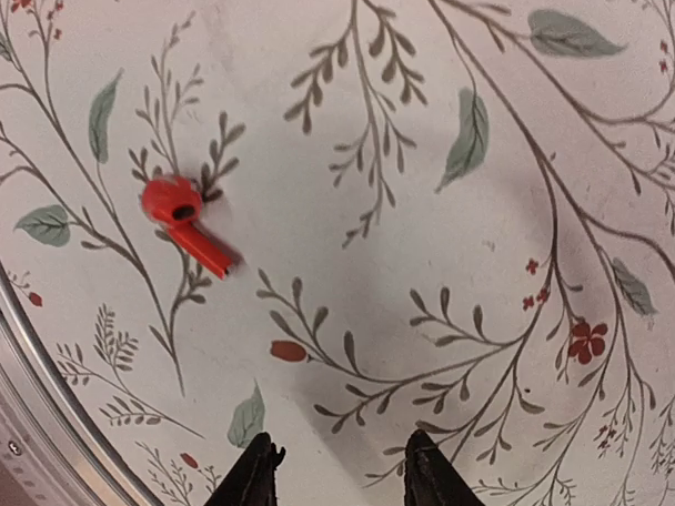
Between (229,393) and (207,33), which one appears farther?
(229,393)

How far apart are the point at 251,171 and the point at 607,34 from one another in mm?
107

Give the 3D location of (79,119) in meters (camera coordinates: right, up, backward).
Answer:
(-0.081, 0.042, -0.095)

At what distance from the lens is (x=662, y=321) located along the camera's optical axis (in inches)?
3.63

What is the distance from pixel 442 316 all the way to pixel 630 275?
6.1 cm

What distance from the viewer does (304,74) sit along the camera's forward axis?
3.44 inches

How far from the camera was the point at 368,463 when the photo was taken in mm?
115

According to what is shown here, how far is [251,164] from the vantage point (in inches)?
3.71

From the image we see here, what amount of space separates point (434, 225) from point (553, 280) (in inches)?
1.50

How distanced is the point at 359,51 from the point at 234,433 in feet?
0.404

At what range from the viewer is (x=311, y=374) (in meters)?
0.108

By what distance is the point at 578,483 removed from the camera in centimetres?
11.1

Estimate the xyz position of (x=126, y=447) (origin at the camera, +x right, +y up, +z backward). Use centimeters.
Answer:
(-8.9, -8.2, -12.8)

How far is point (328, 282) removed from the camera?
0.100 m

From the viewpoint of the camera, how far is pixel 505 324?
9.8 cm

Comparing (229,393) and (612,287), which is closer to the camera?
(612,287)

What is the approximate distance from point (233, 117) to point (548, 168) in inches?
3.26

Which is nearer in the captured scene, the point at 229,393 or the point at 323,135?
the point at 323,135

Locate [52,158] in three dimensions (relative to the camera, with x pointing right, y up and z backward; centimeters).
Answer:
(-9.5, 3.2, -10.0)

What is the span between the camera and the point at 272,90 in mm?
89

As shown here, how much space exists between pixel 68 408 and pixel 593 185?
0.210 metres
